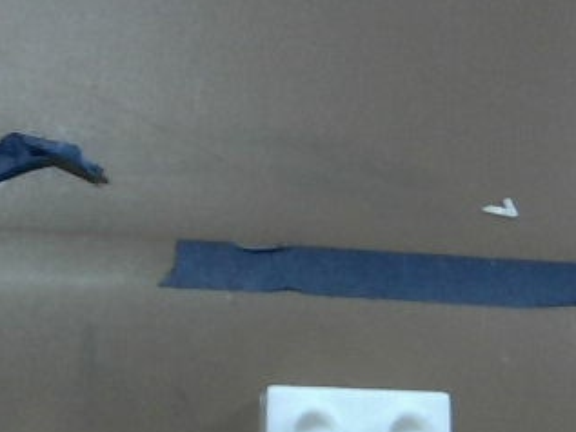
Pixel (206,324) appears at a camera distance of 168 mm.
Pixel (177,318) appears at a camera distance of 167 mm.
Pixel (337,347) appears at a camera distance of 169 mm.
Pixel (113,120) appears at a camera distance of 179 mm.
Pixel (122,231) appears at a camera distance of 172 mm.
